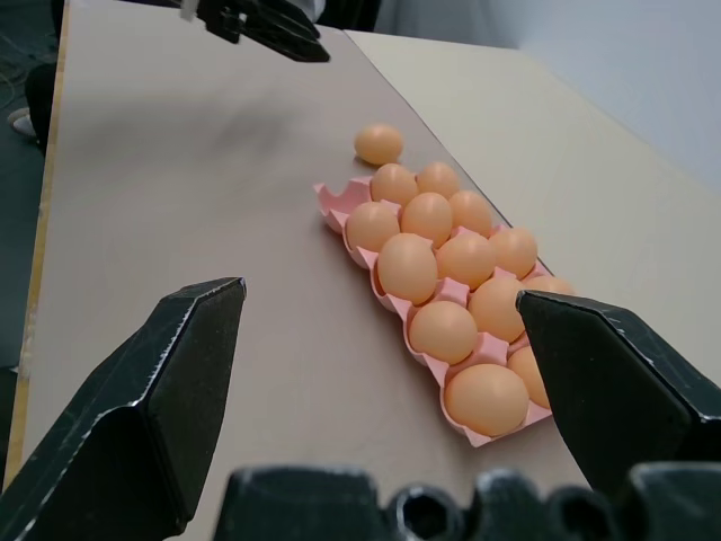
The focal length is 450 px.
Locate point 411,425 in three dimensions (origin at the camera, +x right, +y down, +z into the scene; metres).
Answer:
(0.033, 0.090, 0.257)

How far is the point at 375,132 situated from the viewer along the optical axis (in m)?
0.44

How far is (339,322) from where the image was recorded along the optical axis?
0.30 meters

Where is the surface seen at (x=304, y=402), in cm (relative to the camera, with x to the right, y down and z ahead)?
(-2.8, 7.5, 25.0)

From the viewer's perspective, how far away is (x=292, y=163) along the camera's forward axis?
419 millimetres

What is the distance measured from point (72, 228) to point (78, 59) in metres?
0.28

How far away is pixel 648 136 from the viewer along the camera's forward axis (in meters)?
0.68

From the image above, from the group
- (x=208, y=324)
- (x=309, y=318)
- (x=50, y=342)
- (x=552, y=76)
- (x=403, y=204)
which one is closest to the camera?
(x=208, y=324)

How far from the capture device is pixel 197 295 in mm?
78

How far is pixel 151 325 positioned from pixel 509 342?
0.25m

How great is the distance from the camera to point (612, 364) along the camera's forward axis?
0.228ft

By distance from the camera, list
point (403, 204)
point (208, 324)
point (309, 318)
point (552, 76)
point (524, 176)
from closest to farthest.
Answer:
point (208, 324) < point (309, 318) < point (403, 204) < point (524, 176) < point (552, 76)

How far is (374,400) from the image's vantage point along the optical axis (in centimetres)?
26.3

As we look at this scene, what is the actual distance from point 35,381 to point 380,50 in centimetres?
67.1

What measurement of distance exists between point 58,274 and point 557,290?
32.5 cm

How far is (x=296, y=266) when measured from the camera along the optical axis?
328 mm

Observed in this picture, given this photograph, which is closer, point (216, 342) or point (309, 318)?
point (216, 342)

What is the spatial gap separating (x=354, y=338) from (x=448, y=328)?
66 millimetres

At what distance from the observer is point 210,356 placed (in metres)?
0.08

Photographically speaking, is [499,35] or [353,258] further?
[499,35]

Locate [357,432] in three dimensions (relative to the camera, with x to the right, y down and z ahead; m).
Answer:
(0.001, 0.090, 0.246)

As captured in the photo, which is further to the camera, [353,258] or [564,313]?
[353,258]
